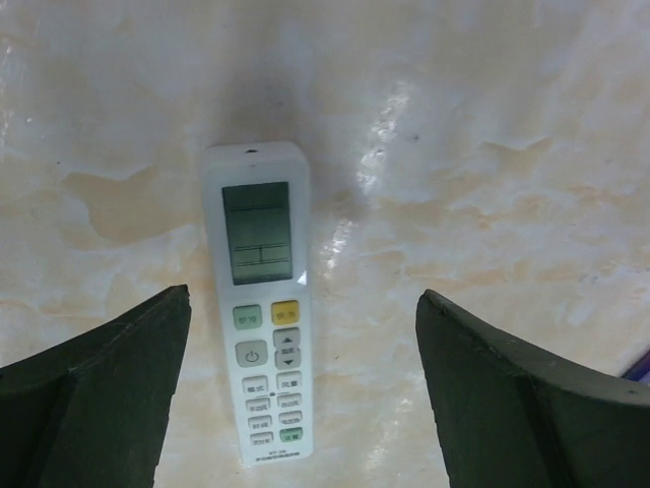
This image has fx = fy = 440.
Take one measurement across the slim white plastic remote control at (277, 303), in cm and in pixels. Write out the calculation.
Real size ≈ 3.3 cm
Endpoints: (219, 305), (309, 302)
Size in the image = √((309 − 219)² + (305 − 302)²) = 90 px
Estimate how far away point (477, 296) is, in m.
0.202
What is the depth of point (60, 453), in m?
0.071
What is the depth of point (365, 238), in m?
0.178
